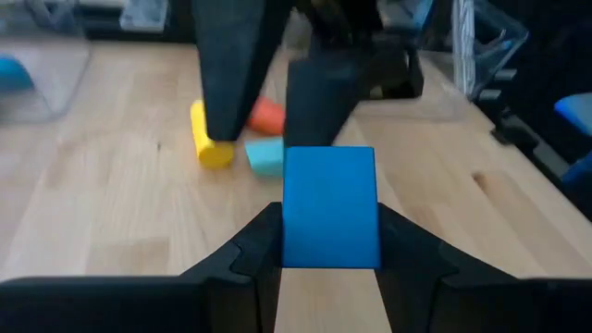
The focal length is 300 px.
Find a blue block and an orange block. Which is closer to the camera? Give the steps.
Blue block: at (330, 208), depth: about 8.9 cm
Orange block: at (269, 115), depth: about 27.7 cm
Comparison: 8.9 < 27.7
Closer to the camera: blue block
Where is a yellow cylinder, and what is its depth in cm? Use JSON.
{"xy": [215, 155], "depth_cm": 24.6}
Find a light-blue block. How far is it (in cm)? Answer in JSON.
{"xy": [266, 156], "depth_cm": 25.0}
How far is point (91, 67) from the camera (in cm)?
32.7
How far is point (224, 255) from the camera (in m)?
0.069
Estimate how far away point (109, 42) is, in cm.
36.6
